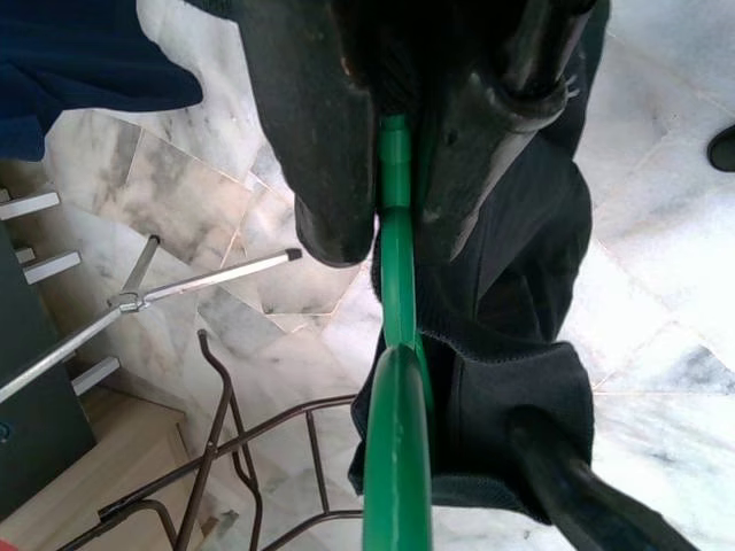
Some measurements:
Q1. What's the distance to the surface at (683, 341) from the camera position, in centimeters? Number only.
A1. 76.5

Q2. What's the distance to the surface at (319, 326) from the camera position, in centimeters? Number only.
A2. 108.4

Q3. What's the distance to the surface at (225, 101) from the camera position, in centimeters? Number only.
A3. 92.5

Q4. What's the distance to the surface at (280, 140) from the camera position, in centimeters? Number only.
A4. 6.2

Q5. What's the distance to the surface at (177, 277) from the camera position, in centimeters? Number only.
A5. 121.4

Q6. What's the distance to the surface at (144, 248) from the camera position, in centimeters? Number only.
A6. 111.2

